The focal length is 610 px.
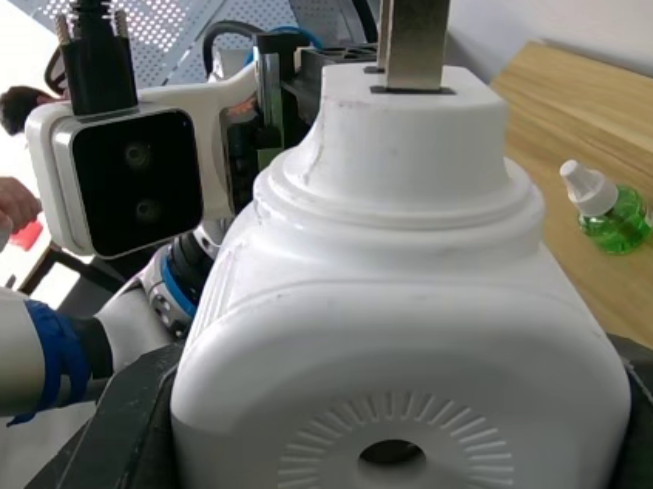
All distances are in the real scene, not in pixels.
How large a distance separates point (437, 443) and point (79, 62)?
169mm

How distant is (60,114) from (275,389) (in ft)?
0.520

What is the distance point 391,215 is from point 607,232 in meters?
0.396

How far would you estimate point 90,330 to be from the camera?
0.340m

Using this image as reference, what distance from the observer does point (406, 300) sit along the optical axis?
0.213 feet

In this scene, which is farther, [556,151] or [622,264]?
[556,151]

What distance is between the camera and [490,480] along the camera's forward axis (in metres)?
0.074

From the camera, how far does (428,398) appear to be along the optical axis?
0.068 metres

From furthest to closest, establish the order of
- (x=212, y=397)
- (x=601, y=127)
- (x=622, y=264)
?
1. (x=601, y=127)
2. (x=622, y=264)
3. (x=212, y=397)

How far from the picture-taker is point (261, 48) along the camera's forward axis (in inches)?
7.78

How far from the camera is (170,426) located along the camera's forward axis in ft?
0.245

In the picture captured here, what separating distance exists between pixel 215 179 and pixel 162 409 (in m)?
0.145

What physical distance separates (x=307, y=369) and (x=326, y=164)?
2.4cm

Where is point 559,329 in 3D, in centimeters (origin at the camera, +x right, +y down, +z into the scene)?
(2.6, 0.9, 6.6)

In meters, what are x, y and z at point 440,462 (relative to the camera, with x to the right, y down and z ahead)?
(0.014, 0.027, 0.074)

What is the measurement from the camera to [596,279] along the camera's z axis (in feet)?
1.395

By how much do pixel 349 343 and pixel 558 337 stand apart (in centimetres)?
2.3

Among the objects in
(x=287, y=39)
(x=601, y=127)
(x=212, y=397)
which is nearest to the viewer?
(x=212, y=397)

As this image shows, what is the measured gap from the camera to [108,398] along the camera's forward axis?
75 millimetres

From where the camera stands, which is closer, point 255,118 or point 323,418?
point 323,418

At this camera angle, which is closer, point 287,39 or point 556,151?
point 287,39

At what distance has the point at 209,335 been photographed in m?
0.068

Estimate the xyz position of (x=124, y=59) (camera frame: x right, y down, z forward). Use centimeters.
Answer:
(-6.4, -5.9, 19.6)
